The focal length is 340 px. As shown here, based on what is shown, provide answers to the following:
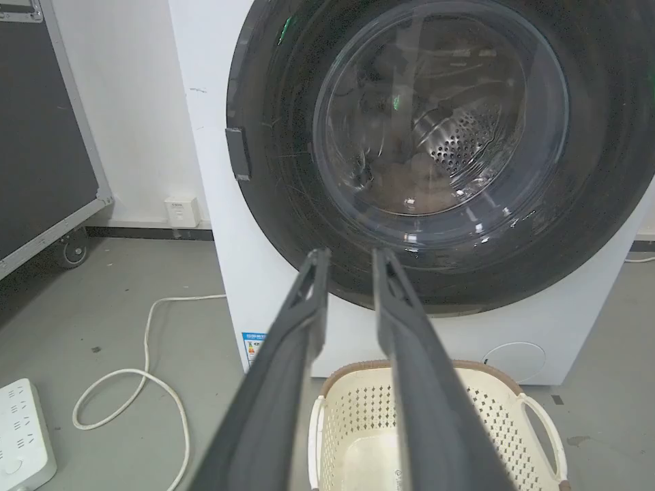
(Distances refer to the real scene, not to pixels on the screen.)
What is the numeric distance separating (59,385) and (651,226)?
5.380ft

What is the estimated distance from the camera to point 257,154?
1.326 feet

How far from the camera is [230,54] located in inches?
14.87

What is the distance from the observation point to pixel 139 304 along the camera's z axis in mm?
919

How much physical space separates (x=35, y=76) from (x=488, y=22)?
103.8 centimetres

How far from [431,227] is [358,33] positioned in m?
0.271

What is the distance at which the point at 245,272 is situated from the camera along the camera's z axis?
0.535 meters

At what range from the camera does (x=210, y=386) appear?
68.4 cm

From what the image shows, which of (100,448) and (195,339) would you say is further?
(195,339)

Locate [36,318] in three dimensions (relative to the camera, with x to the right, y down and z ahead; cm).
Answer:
(-75.3, 18.8, 90.0)

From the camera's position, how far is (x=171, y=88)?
37.10 inches

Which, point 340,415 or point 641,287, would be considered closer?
point 340,415

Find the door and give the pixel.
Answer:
(439,116)

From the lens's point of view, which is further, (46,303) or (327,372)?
(46,303)

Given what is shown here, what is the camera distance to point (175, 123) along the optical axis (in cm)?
99.6

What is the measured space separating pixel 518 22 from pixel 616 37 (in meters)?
0.097

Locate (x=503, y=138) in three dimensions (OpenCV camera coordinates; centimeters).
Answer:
(22.7, -13.9, 40.6)

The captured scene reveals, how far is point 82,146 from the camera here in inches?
39.84
